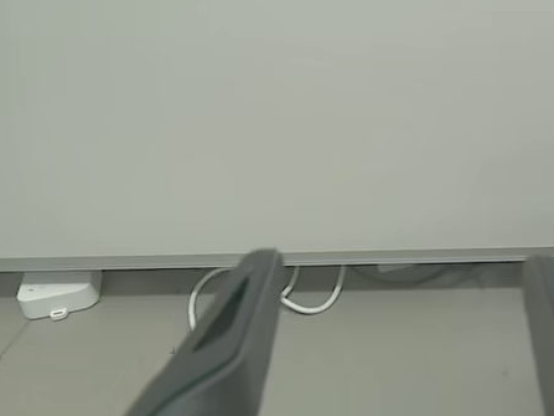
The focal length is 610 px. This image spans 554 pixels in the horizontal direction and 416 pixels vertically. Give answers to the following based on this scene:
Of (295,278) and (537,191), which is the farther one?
(295,278)

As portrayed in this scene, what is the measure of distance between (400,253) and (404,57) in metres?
0.24

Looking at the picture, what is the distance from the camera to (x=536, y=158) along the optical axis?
611 mm

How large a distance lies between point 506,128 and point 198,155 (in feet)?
1.09

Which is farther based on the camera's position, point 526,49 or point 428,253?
point 428,253

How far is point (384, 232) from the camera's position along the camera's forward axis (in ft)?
2.31

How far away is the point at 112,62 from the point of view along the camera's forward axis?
66.0 centimetres

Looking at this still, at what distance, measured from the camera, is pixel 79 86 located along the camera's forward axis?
682mm

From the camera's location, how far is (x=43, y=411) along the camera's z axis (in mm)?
719

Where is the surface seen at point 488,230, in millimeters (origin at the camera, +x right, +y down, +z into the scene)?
(243, 25, 673)

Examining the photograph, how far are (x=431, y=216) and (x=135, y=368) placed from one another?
1.272 ft

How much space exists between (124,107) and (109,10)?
0.327ft

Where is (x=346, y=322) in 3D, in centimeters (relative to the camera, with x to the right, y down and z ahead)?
(8.4, 14.1, 74.4)

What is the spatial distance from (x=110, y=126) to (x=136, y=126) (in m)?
0.03

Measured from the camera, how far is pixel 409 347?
27.21 inches

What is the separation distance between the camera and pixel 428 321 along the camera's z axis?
72.0 cm

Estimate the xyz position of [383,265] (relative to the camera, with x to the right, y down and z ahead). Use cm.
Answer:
(14.2, 7.7, 80.8)

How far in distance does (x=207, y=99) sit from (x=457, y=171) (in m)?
0.27

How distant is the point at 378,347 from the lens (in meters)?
0.70

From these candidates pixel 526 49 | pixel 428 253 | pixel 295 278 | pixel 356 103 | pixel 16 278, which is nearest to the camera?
pixel 526 49

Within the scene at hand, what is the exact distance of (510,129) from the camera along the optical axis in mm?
601

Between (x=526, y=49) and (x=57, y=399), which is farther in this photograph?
(x=57, y=399)

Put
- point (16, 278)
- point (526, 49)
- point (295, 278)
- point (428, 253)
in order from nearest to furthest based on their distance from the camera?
point (526, 49) < point (428, 253) < point (295, 278) < point (16, 278)
